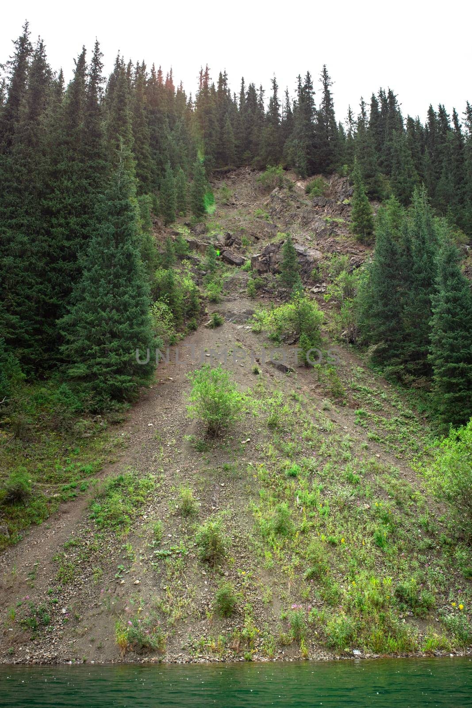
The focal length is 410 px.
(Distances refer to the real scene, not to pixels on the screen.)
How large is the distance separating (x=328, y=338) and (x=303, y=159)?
119 feet

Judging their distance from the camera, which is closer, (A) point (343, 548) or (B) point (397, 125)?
(A) point (343, 548)

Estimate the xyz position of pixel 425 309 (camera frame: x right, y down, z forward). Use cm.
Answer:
(1420, -329, 3047)

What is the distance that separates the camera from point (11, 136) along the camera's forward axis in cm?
2723

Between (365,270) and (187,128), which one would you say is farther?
(187,128)

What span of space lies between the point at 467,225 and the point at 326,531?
4333 centimetres

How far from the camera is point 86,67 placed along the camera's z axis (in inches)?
1335

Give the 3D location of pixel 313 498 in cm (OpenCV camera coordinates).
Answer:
(331, 619, 1741)

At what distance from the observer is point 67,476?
1770cm

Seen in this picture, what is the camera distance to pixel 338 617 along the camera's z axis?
12.6 meters

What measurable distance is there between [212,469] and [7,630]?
9.32 m

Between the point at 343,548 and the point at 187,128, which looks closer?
the point at 343,548

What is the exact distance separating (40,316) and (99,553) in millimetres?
15568

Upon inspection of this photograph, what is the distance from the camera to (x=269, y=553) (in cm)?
1473

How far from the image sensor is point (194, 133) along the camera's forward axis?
225 ft

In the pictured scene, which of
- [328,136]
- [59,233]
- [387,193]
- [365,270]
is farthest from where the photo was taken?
[328,136]

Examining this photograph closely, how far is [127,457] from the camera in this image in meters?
19.6

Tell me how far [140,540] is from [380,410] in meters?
17.9

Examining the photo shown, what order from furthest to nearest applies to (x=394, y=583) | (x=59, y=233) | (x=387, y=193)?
(x=387, y=193), (x=59, y=233), (x=394, y=583)

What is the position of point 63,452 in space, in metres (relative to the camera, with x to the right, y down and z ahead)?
(-8.07, 4.63, 19.05)

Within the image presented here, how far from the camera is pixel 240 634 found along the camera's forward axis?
12.0m

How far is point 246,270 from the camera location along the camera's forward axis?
153 feet

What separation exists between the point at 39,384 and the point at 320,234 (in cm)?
3667
